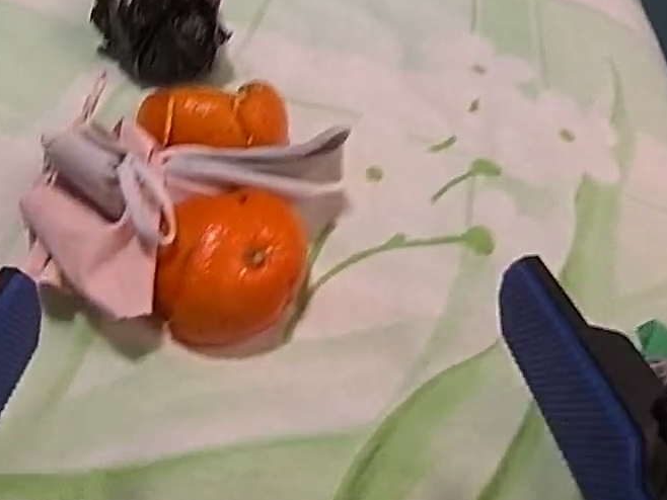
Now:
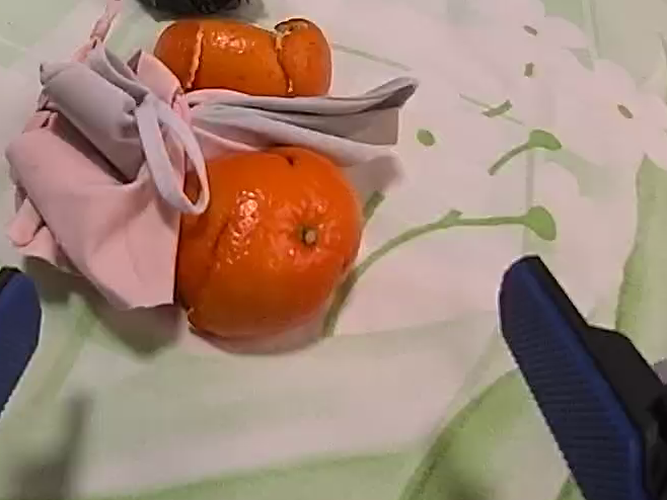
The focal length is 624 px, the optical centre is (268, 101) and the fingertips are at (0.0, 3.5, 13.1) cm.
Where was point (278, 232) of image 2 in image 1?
[232, 255]
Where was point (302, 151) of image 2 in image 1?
[255, 191]
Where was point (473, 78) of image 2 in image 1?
[421, 118]
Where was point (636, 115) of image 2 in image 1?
[578, 138]
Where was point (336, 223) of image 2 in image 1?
[280, 247]
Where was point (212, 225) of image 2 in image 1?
[180, 252]
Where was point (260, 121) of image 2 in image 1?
[220, 170]
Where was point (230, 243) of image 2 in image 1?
[194, 266]
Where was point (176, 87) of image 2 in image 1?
[153, 146]
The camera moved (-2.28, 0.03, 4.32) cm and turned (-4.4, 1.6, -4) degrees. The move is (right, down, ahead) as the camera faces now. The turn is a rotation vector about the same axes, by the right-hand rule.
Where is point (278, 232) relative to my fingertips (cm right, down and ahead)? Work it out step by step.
Same point in image 1: (232, 255)
Lens distortion: small
Without the rotation = (232, 255) rotated by (4.4, -1.6, 4) degrees = (206, 202)
Disparity in x = 206 − 278 = -72 px
Pixels from centre = 206 − 268 = -62 px
Depth = (focal length × move right − pixels from centre × move ahead) / disparity = (624 × (-2.28) − (-62) × 4.32) / (-72) = (-1422.72 − (-267.84)) / (-72) = -1154.88 / (-72) = 16.0 cm
Right of the camera = (x − centre x) × depth / focal length = (278 − 268) × 16.0 / 624 = 0.3 cm
Down from the camera = (y − centre y) × depth / focal length = (232 − 101) × 16.0 / 624 = 3.4 cm
Offset = (right, down, depth) − fingertips = (0.3, 3.4, 16.0) − (0.0, 3.5, 13.1) = (0.3, -0.1, 2.9) cm
Between the fingers? no
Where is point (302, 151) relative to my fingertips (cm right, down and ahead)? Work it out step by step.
Same point in image 1: (255, 191)
Lens distortion: small
Without the rotation = (255, 191) rotated by (4.4, -1.6, 4) degrees = (233, 141)
Disparity in x = 233 − 302 = -69 px
Pixels from centre = 233 − 268 = -35 px
Depth = (focal length × move right − pixels from centre × move ahead) / disparity = (624 × (-2.28) − (-35) × 4.32) / (-69) = (-1422.72 − (-151.2)) / (-69) = -1271.52 / (-69) = 18.4 cm
Right of the camera = (x − centre x) × depth / focal length = (302 − 268) × 18.4 / 624 = 1.0 cm
Down from the camera = (y − centre y) × depth / focal length = (151 − 101) × 18.4 / 624 = 1.5 cm
Offset = (right, down, depth) − fingertips = (1.0, 1.5, 18.4) − (0.0, 3.5, 13.1) = (1.0, -2.0, 5.3) cm
Between the fingers? no
